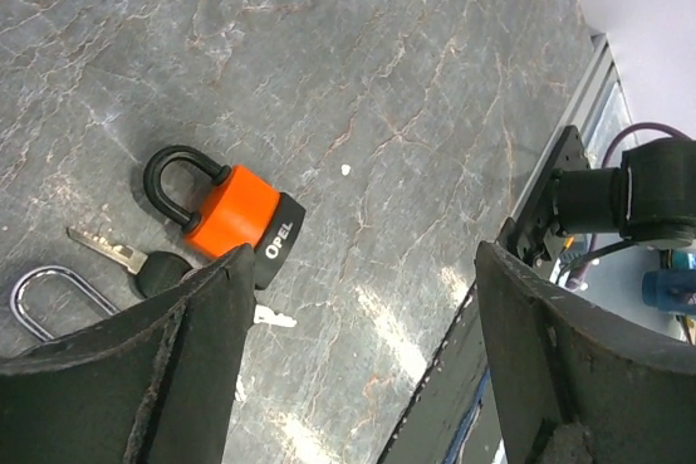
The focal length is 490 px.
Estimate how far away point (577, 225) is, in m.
0.464
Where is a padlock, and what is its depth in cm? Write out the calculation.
Pixel: (243, 211)
Endpoints: (148, 162), (289, 251)
Span in the image = sqrt((289 - 148)^2 + (251 - 162)^2) = 167 px
Real span: about 7.2 cm
Distance from the camera = focal length * real span / span in the image = 490 * 7.2 / 167 = 21.1 cm
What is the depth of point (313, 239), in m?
0.274
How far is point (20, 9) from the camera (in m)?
0.179
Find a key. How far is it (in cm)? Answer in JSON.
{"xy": [158, 269], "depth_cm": 20.6}
